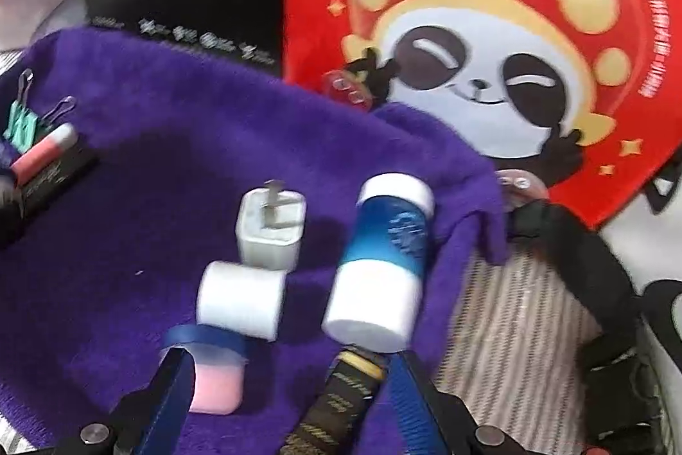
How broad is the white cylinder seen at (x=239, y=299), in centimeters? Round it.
3 cm

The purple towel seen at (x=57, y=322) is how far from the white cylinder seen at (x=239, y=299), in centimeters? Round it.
10 cm

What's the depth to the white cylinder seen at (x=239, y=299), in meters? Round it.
0.15 m

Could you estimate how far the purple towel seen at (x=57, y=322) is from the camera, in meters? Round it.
0.17 m

